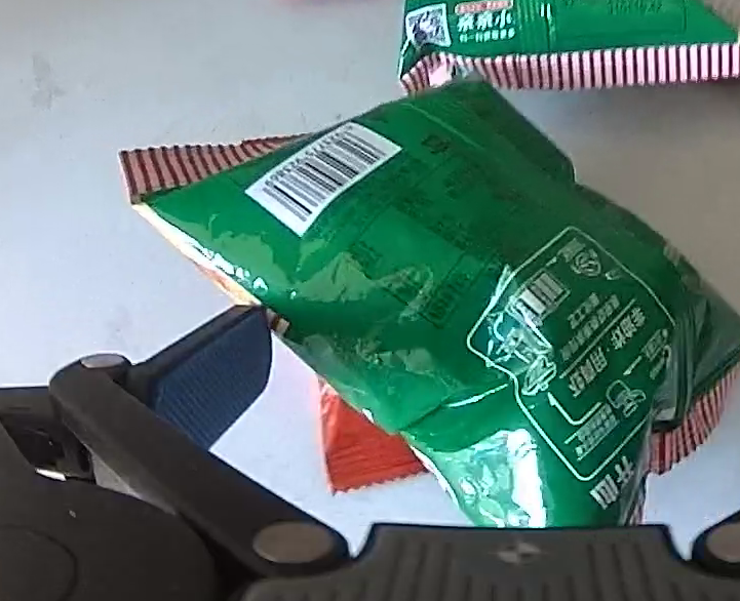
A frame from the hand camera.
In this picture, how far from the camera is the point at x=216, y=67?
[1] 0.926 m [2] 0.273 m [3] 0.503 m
[2]

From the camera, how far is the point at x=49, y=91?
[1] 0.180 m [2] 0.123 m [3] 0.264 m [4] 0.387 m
[3]

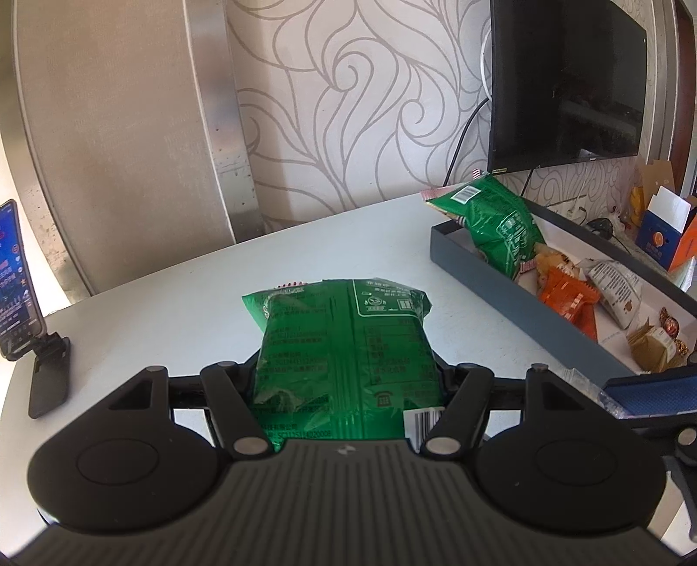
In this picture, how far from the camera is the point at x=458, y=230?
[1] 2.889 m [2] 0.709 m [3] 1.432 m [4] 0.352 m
[4]

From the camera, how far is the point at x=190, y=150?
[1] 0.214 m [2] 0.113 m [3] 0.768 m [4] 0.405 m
[4]

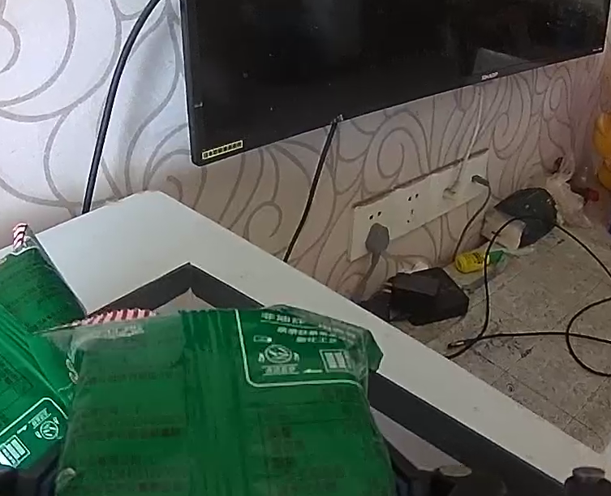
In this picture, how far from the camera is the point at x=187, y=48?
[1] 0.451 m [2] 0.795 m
[1]

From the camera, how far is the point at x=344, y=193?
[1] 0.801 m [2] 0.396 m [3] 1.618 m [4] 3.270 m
[1]

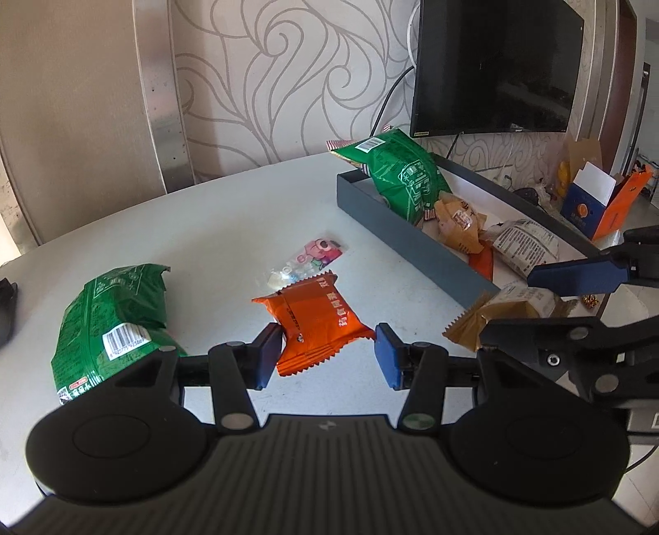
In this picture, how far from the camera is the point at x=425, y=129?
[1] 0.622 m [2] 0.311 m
[1]

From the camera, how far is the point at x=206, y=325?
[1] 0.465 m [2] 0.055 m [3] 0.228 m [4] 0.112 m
[3]

